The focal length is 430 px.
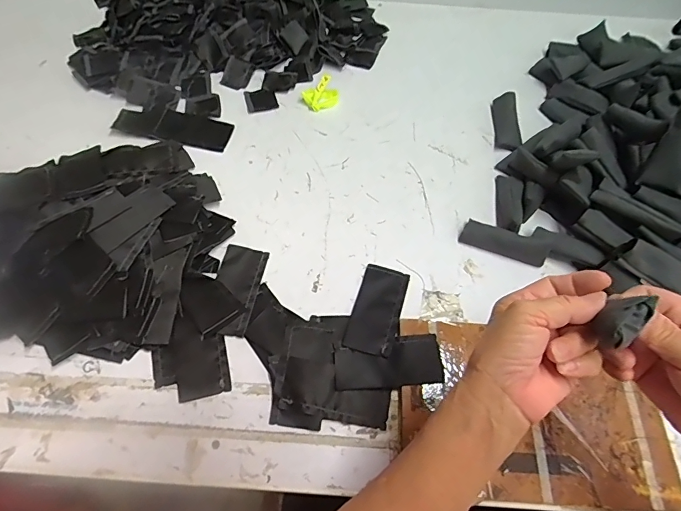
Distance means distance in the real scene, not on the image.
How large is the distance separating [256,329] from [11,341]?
0.892 feet

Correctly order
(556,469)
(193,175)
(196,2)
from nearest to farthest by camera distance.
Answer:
(556,469), (193,175), (196,2)

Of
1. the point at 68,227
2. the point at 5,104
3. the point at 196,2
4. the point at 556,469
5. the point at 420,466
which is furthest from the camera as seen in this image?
the point at 196,2

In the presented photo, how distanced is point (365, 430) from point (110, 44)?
755 millimetres

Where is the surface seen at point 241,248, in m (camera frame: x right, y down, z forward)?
(-0.126, -0.009, 0.548)

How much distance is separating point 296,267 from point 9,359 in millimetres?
331

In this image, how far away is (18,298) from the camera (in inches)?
18.88

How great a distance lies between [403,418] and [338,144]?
1.349 feet

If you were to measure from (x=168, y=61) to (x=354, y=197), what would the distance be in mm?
408

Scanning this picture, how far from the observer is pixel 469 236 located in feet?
1.85

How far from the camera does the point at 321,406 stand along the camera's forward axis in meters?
0.45

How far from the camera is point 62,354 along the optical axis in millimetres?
471

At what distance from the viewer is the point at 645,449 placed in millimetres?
432

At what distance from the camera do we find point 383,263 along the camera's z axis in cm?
55.1

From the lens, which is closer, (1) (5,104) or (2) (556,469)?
(2) (556,469)

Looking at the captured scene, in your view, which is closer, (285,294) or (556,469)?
(556,469)

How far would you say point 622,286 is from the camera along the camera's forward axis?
0.51 meters

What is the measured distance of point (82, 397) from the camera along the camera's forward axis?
1.484 feet

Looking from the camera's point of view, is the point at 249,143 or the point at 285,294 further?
the point at 249,143

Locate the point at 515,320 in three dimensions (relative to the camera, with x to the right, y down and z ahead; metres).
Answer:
(0.110, 0.041, 0.271)

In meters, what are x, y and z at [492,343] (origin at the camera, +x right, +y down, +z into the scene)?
(0.098, 0.057, 0.278)

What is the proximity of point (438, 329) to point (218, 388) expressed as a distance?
252 mm

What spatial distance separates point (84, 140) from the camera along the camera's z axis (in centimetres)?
63.4
